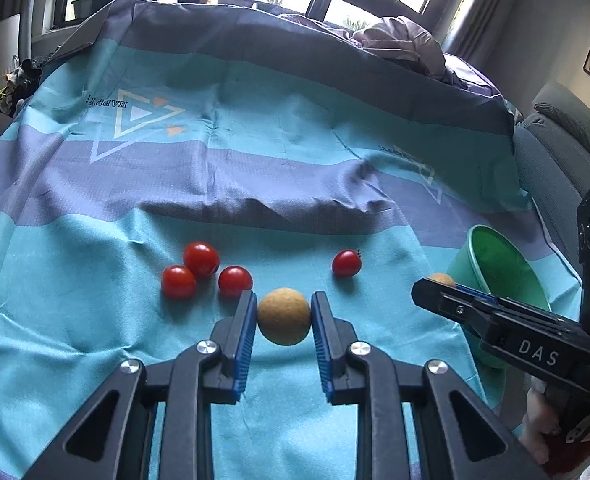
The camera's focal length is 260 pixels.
Determine whether the tan round fruit near [284, 316] is positioned at a distance of less than 20 centimeters from the camera.
Yep
i need the depth for the spot at [343, 27]
Answer in centimetres.
~93.2 centimeters
What's the depth to the spot at [208, 225], in centimetres?
~22.4 centimeters
distance from camera to the spot at [457, 225], in centimetres?
~42.7 centimeters
Depth estimate for the spot at [500, 244], please. Answer in centimetres.
~30.8 centimeters
